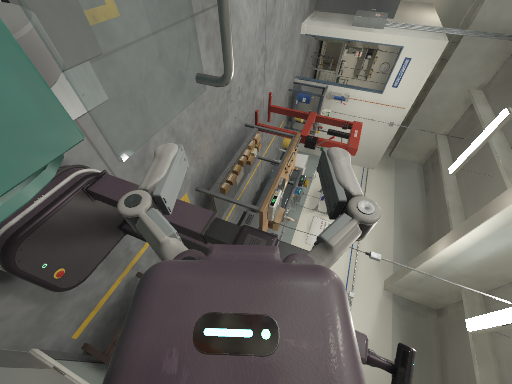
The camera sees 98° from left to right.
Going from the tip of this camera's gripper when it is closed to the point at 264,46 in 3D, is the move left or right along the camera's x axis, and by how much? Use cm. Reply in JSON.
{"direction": "right", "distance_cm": 12.5}

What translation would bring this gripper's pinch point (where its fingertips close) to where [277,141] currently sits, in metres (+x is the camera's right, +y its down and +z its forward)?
(0.572, -1.321, 5.793)

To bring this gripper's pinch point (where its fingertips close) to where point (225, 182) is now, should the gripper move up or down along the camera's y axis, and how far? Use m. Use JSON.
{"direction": "up", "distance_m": 0.098}

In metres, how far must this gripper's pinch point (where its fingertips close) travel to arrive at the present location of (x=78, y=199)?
1.25

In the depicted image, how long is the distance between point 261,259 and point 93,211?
135.9 centimetres

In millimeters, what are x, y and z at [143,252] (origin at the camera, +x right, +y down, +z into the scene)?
(-1032, 555, 2043)

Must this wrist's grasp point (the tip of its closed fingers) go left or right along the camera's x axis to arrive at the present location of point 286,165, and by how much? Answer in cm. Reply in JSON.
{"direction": "right", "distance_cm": 39.2}

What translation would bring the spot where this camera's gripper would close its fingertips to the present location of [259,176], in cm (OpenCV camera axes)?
(8.4, -34.4, 510.5)

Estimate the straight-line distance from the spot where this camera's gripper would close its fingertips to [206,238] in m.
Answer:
0.86

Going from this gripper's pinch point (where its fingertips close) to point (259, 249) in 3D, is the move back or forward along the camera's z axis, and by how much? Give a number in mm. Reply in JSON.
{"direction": "back", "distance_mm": 52}

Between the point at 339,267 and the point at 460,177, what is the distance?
10.603 feet

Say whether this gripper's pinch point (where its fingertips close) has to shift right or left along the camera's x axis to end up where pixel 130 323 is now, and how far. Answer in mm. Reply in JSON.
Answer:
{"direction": "left", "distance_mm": 27}

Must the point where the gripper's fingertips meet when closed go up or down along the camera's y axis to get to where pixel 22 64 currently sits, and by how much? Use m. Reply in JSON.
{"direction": "up", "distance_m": 0.033}

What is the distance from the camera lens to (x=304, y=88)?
5.68 m

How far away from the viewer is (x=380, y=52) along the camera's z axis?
7.21 m

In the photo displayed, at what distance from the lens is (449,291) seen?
143.95 inches

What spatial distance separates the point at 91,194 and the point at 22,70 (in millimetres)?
1211

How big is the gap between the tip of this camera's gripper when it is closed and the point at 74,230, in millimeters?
1308

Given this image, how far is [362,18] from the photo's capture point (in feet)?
14.79

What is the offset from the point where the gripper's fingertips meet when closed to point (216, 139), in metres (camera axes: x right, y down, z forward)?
(-0.479, -0.619, 2.591)
